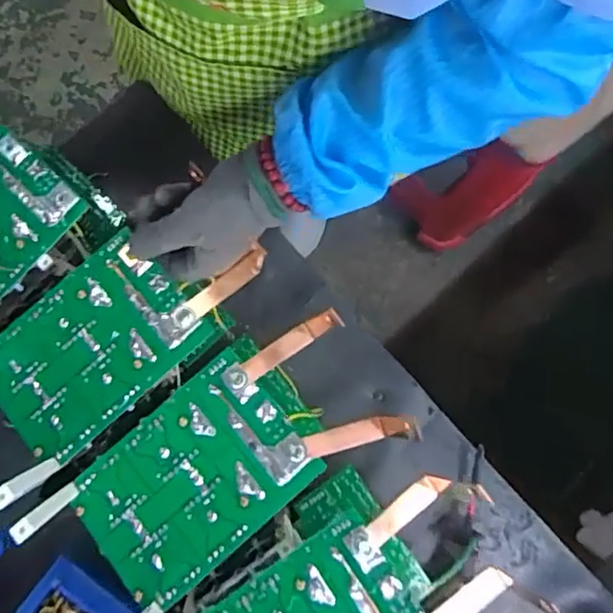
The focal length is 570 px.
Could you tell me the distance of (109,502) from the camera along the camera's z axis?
1.407 feet

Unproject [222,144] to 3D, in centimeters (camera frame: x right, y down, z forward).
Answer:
(-9.2, -17.5, 58.4)

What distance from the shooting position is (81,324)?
1.422ft

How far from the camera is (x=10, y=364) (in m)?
0.427

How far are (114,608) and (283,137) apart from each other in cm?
42.6

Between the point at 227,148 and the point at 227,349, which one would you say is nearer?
the point at 227,349

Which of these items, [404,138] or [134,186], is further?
[134,186]

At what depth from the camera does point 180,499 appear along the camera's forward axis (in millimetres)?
433

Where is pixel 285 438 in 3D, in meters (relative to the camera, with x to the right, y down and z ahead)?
(-0.020, 0.094, 0.441)

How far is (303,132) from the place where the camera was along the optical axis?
0.357 metres

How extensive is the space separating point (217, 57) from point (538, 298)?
1036 millimetres

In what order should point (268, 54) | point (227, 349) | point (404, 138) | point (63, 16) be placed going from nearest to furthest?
point (404, 138) < point (268, 54) < point (227, 349) < point (63, 16)

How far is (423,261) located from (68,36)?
1027 millimetres

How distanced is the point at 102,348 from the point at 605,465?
121.8 cm

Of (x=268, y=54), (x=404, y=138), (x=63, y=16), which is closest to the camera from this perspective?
(x=404, y=138)

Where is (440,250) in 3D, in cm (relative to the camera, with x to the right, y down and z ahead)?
(28.8, -13.4, 132.7)

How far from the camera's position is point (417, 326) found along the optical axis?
4.181 feet

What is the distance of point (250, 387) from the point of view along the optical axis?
44.3 centimetres

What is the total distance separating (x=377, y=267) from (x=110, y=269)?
916mm

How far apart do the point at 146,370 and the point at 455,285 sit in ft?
3.178

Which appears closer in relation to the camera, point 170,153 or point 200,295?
point 200,295

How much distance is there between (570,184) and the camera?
4.151 feet

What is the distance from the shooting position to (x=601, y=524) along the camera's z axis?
1.280 m
